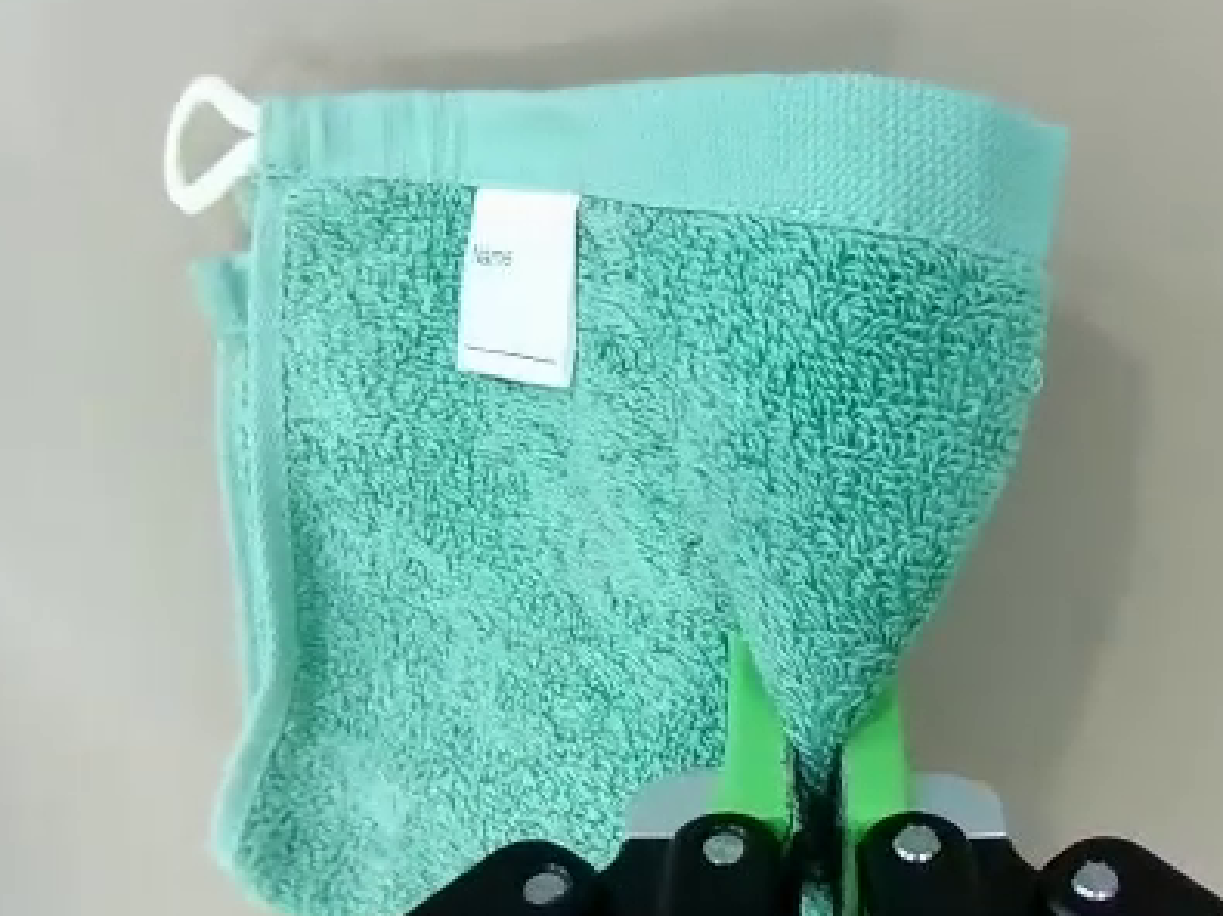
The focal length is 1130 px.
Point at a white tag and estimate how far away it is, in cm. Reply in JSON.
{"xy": [515, 304], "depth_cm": 18.3}
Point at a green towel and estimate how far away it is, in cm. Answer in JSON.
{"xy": [503, 577], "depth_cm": 19.6}
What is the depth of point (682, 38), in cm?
20.3
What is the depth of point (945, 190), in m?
0.122
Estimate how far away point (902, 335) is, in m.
0.123
